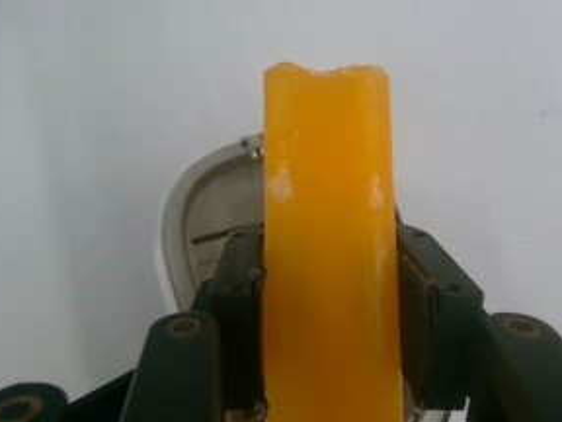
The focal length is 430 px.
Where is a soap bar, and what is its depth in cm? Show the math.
Position in the image: (328, 290)
Endpoints: (266, 267), (394, 264)
Size in pixels = √((394 − 266)² + (267 − 264)²) = 128 px
Actual size ≈ 2.7 cm
Depth = focal length × actual size / size in pixels = 430 × 2.7 / 128 = 9.1 cm
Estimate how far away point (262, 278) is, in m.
0.086
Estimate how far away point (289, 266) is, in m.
0.087
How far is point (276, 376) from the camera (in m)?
0.085
